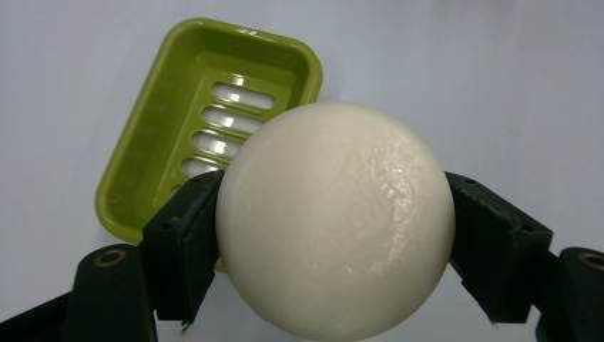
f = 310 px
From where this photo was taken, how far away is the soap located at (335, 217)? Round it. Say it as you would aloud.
seven centimetres
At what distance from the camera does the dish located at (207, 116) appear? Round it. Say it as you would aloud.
twenty centimetres
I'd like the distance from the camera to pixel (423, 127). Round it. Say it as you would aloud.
twenty centimetres
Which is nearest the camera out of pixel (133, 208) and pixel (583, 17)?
pixel (133, 208)
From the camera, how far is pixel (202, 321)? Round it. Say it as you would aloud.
eighteen centimetres
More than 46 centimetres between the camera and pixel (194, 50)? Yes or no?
no
